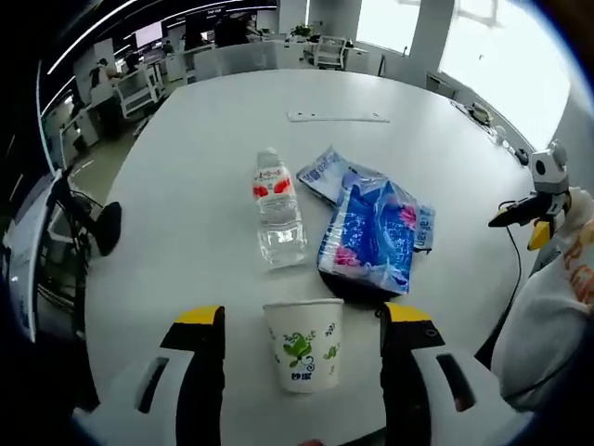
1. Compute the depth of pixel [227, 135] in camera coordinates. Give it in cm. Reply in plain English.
It's roughly 37.4 cm from the lens.
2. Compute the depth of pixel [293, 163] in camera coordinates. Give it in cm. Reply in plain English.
It's roughly 32.9 cm from the lens.
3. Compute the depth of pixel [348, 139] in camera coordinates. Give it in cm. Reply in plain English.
It's roughly 38.6 cm from the lens.
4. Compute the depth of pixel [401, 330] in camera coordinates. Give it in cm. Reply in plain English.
It's roughly 6.9 cm from the lens.
